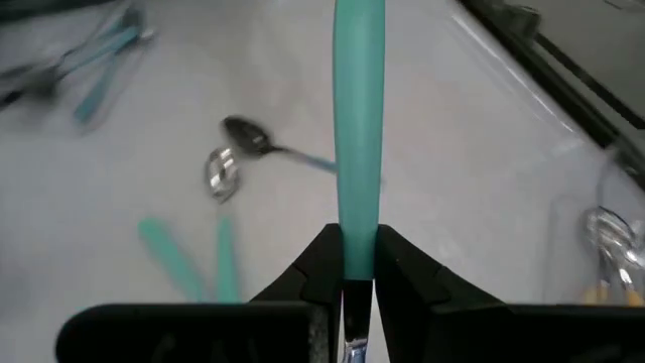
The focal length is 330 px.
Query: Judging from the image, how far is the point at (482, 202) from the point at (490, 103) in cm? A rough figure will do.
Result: Close to 16 cm.
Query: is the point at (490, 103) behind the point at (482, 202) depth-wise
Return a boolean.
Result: True
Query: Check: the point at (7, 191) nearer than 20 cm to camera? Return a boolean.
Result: False
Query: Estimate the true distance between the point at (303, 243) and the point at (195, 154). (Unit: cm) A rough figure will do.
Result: approx 18 cm
